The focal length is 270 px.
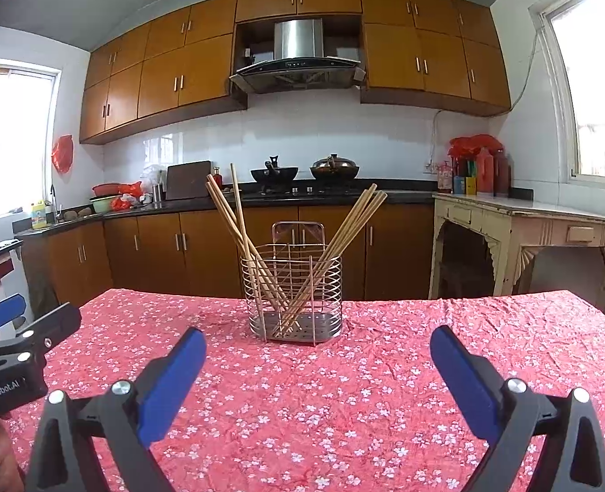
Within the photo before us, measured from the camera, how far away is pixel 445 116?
1799mm

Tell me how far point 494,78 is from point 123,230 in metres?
2.944

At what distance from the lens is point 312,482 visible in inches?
6.58

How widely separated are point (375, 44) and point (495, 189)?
4.281ft

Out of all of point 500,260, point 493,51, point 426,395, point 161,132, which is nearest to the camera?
point 426,395

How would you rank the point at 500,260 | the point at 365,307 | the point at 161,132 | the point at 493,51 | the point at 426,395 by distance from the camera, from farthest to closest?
1. the point at 161,132
2. the point at 493,51
3. the point at 500,260
4. the point at 365,307
5. the point at 426,395

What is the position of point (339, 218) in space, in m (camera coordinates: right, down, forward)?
(0.208, -0.155, 1.508)

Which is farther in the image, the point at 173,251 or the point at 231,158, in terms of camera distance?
the point at 231,158

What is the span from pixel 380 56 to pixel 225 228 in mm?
1510

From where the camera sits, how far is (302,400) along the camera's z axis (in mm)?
274

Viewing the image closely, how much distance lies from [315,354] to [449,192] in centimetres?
190.5

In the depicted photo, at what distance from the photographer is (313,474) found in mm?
175

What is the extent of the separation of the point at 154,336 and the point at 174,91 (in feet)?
6.221

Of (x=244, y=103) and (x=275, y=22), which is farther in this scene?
(x=244, y=103)

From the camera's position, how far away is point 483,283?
3.429 ft

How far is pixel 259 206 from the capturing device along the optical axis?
60.55 inches

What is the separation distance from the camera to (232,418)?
9.64 inches

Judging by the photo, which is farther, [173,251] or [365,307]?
[173,251]

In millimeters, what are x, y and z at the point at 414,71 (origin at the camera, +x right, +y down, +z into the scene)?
(717, -1173, 1421)

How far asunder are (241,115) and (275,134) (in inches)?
13.35

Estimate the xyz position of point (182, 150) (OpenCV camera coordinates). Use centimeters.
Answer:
(-104.0, -82.1, 208.2)

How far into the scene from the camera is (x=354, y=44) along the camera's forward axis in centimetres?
173.2

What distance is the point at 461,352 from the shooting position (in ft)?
0.265
